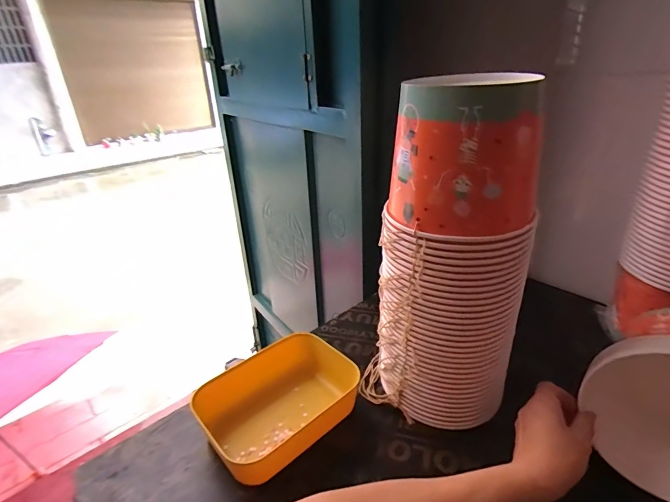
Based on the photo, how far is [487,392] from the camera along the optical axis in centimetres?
47.2

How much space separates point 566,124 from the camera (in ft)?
3.320

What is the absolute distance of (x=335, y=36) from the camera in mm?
650

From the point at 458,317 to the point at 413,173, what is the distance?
17.9cm

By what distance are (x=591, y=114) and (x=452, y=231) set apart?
89.7cm

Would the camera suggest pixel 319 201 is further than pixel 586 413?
Yes

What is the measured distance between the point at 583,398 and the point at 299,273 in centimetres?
73.3

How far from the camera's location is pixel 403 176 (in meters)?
0.386

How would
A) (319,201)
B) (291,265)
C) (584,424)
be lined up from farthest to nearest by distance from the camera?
(291,265)
(319,201)
(584,424)

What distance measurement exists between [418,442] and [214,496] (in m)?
0.242

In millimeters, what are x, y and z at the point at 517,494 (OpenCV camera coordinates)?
(163, 217, 339)

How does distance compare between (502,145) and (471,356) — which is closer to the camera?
(502,145)

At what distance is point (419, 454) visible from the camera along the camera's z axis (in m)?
0.452

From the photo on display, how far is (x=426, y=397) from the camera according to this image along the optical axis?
473 millimetres

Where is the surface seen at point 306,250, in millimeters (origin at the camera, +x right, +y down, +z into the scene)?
(-73, -2, 965)

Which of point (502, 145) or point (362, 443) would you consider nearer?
point (502, 145)

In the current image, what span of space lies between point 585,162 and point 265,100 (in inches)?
36.33

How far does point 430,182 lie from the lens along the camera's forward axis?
0.354m

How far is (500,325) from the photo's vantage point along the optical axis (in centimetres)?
45.6

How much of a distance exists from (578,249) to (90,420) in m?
2.109

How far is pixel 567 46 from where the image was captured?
0.919m

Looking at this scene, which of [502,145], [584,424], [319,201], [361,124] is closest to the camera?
[502,145]

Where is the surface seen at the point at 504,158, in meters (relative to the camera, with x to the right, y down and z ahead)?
(0.151, -0.083, 0.339)
